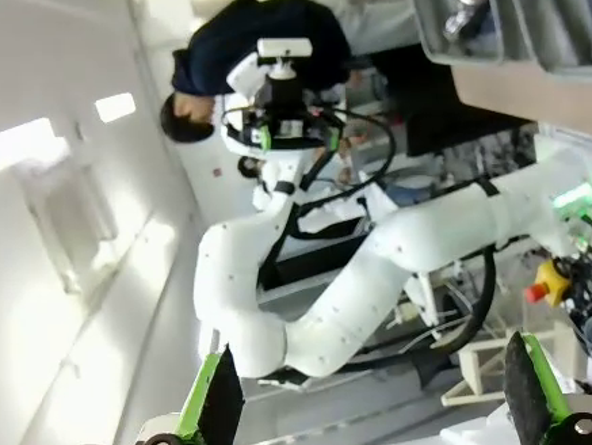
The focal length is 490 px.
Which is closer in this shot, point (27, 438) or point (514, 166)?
point (27, 438)

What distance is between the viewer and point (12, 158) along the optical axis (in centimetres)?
250.2

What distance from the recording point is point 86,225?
10.526ft

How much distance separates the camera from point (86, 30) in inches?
162.25

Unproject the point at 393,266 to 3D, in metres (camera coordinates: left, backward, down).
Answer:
(-0.160, -0.807, 0.073)

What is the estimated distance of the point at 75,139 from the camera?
3389 millimetres

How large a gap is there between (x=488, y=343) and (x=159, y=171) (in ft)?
13.258

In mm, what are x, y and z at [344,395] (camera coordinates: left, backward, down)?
(-378, -3859, 1400)

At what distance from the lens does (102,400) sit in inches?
102.79

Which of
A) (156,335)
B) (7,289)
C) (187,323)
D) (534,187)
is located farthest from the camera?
(187,323)

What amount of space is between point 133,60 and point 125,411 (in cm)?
418.3

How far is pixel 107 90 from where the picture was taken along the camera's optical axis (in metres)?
4.372

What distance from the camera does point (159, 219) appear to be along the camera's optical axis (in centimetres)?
471.6

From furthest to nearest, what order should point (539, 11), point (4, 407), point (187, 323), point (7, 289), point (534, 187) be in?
1. point (187, 323)
2. point (7, 289)
3. point (4, 407)
4. point (534, 187)
5. point (539, 11)

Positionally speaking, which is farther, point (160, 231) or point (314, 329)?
point (160, 231)

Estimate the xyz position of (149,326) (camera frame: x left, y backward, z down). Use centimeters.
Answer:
(115.4, -373.5, 80.3)

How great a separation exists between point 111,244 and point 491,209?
320.0 centimetres

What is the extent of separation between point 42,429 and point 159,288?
229.1cm

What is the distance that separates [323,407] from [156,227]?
7.347 feet

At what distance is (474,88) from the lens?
33.40 inches

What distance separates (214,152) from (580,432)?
617.8 centimetres

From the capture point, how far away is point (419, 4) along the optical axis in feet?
2.580

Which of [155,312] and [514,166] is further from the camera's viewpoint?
[155,312]
